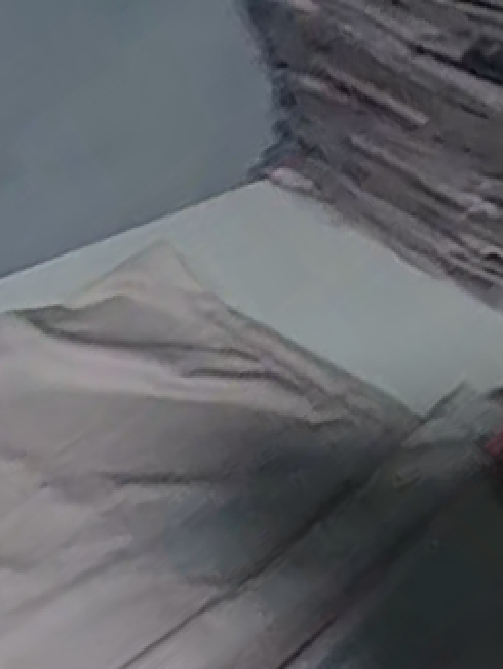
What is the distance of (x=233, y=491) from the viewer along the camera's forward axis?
613 millimetres

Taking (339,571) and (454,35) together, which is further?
(454,35)

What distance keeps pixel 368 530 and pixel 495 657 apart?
87 mm

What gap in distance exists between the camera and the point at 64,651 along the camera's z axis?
1.799 ft

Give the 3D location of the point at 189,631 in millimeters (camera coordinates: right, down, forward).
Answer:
(-28, 138, 551)

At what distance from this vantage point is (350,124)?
2.628 ft

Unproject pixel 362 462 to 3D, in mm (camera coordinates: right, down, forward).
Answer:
(58, 67, 611)

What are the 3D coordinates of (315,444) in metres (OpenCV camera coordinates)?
(0.035, 0.059, 0.629)

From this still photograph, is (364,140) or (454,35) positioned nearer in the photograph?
(454,35)

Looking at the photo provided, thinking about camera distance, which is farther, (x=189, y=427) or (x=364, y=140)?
(x=364, y=140)

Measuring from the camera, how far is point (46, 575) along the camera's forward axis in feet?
1.895

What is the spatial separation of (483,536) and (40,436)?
0.251 meters

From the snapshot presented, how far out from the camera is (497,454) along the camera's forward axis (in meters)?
0.599

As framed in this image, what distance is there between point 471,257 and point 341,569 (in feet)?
0.899

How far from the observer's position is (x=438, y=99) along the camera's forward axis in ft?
2.325

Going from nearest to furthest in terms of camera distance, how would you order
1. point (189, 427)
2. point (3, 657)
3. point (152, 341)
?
point (3, 657) < point (189, 427) < point (152, 341)

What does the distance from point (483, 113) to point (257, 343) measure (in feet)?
0.643

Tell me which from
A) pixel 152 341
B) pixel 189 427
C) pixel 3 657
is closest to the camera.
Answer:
pixel 3 657

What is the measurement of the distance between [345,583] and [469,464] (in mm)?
91

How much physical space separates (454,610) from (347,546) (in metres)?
0.061

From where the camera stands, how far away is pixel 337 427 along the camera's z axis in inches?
25.14

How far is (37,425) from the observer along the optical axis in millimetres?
663

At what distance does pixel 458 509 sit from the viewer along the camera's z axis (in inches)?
22.85
